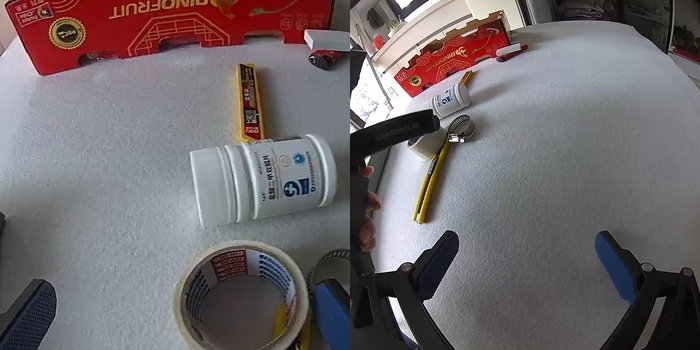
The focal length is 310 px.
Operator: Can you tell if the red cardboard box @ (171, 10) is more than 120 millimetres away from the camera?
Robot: yes
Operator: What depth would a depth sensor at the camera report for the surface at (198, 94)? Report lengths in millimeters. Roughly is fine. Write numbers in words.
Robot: two hundred twenty-three millimetres
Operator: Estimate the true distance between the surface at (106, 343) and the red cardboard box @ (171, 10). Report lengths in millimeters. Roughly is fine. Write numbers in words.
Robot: two hundred forty-one millimetres
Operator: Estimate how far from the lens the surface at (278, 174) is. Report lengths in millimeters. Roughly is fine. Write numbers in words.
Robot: one hundred thirty millimetres
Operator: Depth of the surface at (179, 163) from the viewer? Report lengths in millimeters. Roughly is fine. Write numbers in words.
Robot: one hundred eighty-seven millimetres
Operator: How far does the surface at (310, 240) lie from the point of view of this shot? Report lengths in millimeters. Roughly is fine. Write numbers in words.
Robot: one hundred forty-six millimetres
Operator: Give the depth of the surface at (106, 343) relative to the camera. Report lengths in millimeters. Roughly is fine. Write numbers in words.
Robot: one hundred twenty-nine millimetres
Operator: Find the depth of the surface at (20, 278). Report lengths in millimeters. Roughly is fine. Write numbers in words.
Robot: one hundred fifty-five millimetres
